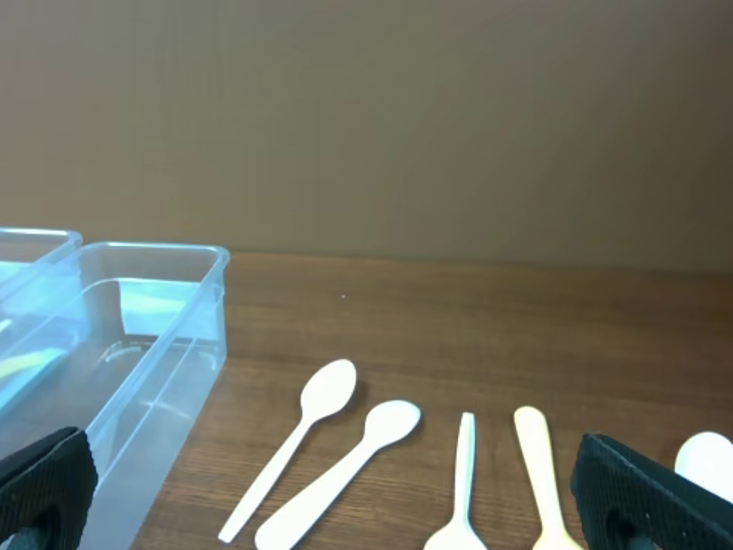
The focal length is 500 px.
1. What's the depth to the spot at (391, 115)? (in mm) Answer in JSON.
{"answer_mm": 559}
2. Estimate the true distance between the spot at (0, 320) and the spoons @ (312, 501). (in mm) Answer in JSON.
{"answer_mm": 310}
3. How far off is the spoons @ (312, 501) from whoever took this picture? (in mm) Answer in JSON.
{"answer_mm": 300}
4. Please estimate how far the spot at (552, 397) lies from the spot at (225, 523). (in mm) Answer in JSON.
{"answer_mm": 262}
